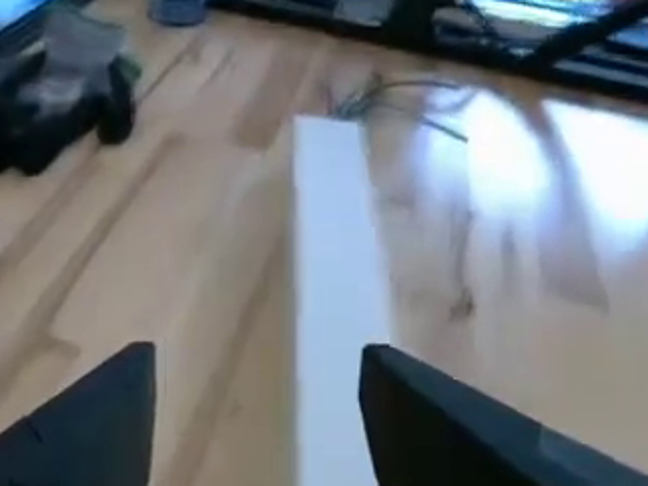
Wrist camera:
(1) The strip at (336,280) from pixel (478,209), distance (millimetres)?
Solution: The distance is about 208 mm.
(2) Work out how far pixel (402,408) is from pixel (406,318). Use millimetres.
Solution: Just about 333 mm.
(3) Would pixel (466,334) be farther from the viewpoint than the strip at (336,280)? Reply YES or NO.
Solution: YES.
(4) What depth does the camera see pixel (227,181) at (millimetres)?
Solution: 503 mm from the camera.
